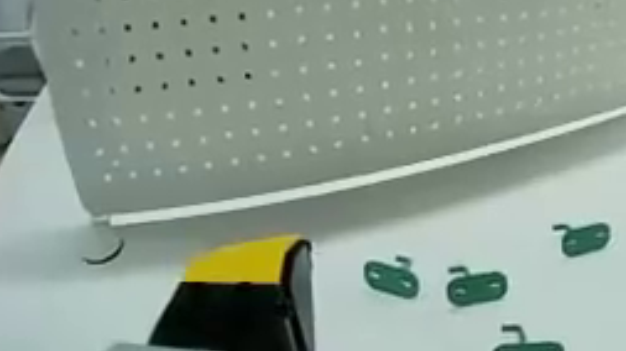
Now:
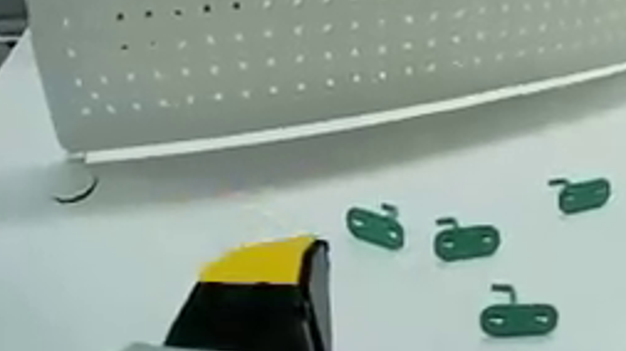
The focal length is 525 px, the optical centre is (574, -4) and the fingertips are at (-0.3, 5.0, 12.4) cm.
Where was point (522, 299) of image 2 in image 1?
[530, 338]
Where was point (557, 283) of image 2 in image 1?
[564, 322]
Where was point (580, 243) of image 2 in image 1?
[585, 284]
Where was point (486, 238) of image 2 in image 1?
[494, 283]
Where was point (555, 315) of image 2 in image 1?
out of view
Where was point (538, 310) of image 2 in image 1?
[545, 347]
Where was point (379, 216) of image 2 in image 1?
[394, 267]
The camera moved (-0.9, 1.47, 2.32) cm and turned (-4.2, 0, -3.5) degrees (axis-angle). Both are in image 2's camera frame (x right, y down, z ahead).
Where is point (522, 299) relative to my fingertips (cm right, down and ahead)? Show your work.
Match in image 1: (530, 338)
Lens distortion: too large to triangulate
Depth ≈ 28.5 cm
Right of the camera ≈ -3.2 cm
Down from the camera ≈ 18.8 cm
From the fingertips = (right, down, depth) - fingertips = (-3.2, 18.8, 28.5) - (-0.3, 5.0, 12.4) = (-2.9, 13.8, 16.1) cm
Is that point where the fingertips would close? no
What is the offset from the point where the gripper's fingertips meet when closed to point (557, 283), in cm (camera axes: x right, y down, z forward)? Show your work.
Match in image 1: (564, 322)
Lens distortion: too large to triangulate
Depth ≈ 30.4 cm
Right of the camera ≈ -1.1 cm
Down from the camera ≈ 18.6 cm
From the fingertips = (right, down, depth) - fingertips = (-1.1, 18.6, 30.4) - (-0.3, 5.0, 12.4) = (-0.8, 13.6, 18.0) cm
Is that point where the fingertips would close? no
